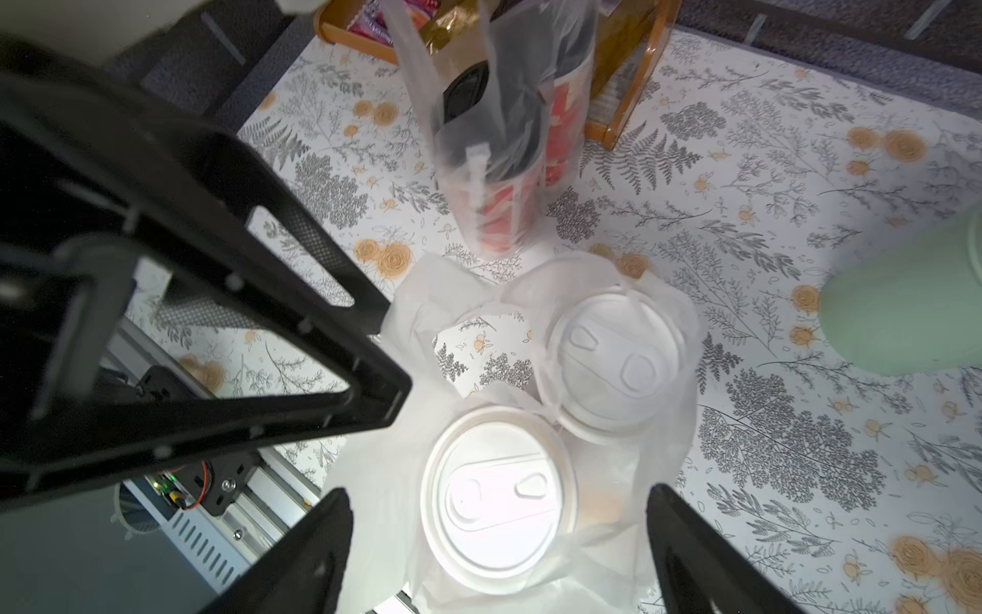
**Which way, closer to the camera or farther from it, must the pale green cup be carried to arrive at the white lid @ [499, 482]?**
closer

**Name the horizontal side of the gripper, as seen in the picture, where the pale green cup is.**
right

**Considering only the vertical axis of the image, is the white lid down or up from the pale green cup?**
down

